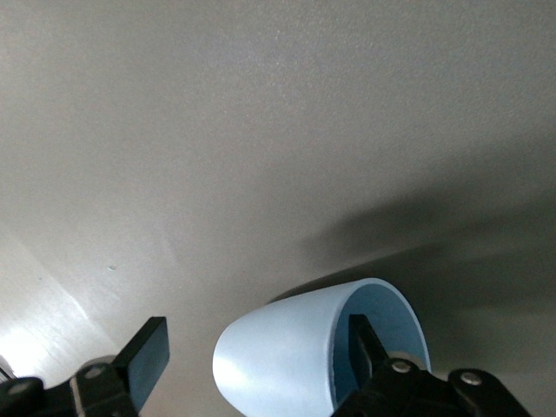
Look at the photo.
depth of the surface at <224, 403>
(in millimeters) 345 mm
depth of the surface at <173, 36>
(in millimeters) 165 mm
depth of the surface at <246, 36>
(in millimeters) 148 mm
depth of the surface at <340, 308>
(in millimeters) 137 mm
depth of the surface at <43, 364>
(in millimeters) 688 mm
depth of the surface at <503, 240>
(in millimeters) 137 mm
